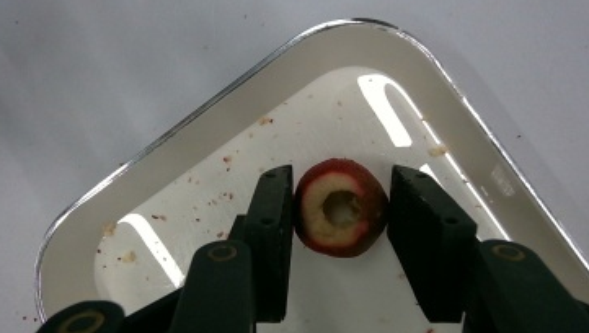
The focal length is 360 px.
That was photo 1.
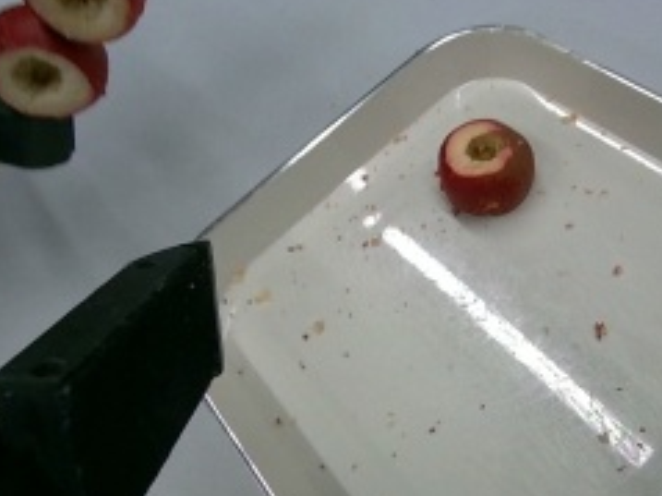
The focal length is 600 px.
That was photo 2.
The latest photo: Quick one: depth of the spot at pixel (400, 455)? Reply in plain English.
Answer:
About 15.6 centimeters from the camera.
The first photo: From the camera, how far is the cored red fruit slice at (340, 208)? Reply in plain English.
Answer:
Estimated at 8.5 centimeters.
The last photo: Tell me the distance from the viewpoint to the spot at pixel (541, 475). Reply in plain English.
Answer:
Its depth is about 14.0 centimeters.
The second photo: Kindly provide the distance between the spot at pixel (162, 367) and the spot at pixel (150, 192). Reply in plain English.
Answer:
My estimate is 17.8 centimeters.
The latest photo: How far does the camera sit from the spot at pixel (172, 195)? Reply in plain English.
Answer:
The camera is 24.0 centimeters from the spot at pixel (172, 195).
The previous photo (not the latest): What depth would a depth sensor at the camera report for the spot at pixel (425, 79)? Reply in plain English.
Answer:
I'd estimate 10.3 centimeters.
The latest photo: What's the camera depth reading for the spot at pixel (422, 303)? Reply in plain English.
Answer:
That's 17.4 centimeters.
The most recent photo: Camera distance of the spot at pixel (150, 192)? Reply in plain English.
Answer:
Looks like 24.6 centimeters.
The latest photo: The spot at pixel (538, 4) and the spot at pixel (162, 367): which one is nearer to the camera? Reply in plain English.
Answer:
Closer: the spot at pixel (162, 367)
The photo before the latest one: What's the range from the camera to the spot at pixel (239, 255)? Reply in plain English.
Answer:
Depth: 6.6 centimeters.
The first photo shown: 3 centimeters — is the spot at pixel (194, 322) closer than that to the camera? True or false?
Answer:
false
